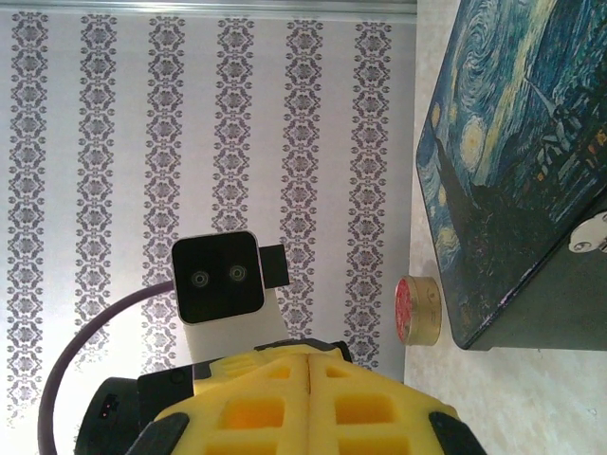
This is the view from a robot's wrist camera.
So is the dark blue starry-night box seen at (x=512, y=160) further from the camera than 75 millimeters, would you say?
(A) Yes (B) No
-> A
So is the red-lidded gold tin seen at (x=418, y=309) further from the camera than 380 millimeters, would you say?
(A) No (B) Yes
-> B
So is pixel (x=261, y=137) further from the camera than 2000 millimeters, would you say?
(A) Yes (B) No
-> B
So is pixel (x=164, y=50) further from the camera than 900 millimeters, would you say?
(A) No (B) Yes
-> A
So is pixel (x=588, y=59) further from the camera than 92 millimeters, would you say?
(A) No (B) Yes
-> B
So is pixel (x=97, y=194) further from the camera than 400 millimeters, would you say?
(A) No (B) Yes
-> B
